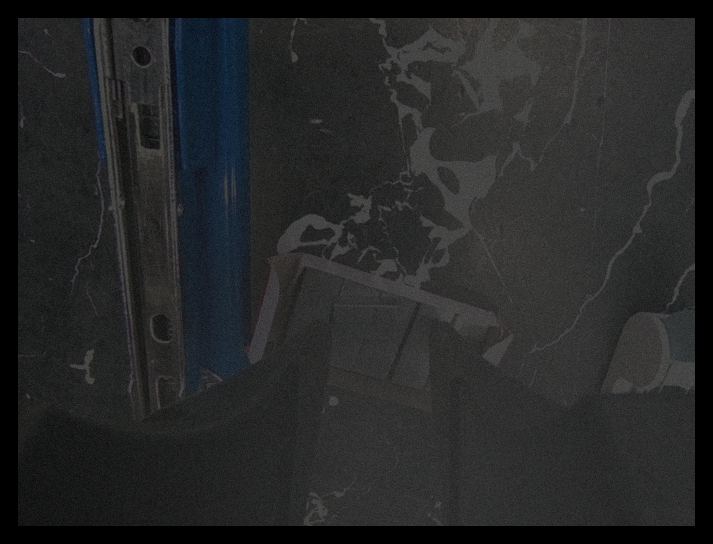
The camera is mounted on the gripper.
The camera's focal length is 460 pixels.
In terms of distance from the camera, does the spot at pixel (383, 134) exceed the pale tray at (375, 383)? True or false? False
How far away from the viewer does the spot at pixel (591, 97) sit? 0.126 m
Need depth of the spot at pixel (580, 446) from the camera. 0.035 m
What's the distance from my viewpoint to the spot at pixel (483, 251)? 0.148 m
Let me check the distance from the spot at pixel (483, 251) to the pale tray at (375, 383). 0.061 m
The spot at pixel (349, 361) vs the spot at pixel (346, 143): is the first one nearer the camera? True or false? False
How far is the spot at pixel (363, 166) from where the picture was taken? 0.140 m
